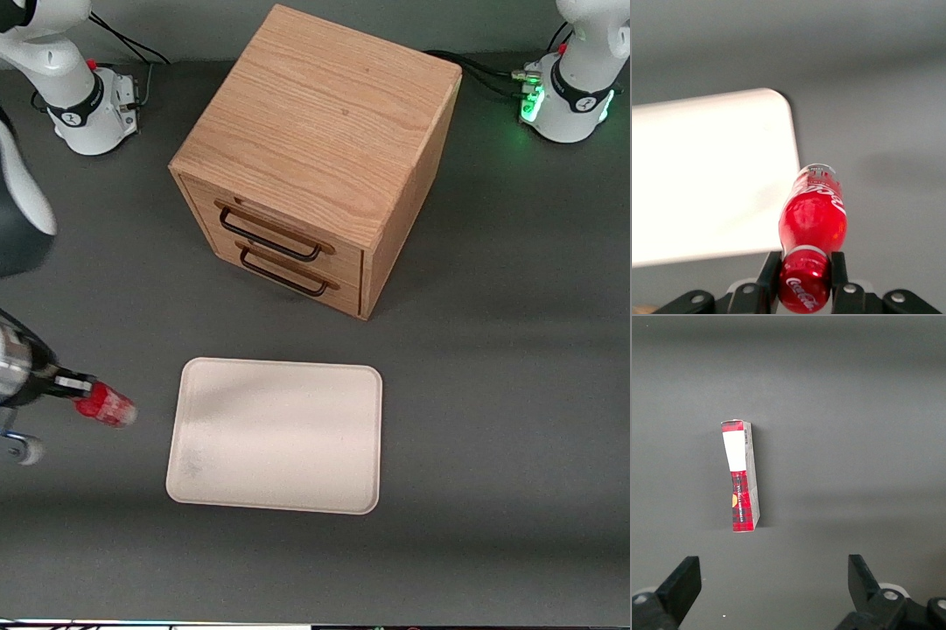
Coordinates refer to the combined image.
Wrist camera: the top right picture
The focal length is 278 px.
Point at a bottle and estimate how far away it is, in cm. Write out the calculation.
Position in the image: (811, 223)
Endpoints: (780, 238), (844, 239)
Size in pixels = sqrt((844 - 780)^2 + (239 - 238)^2) = 64 px
Actual size: about 4.2 cm
Distance = focal length * actual size / size in pixels = 278 * 4.2 / 64 = 18.2 cm
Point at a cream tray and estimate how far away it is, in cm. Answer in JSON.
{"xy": [688, 180], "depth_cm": 46.1}
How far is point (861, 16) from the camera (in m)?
0.408
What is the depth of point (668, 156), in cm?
45.2
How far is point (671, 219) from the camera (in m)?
0.476
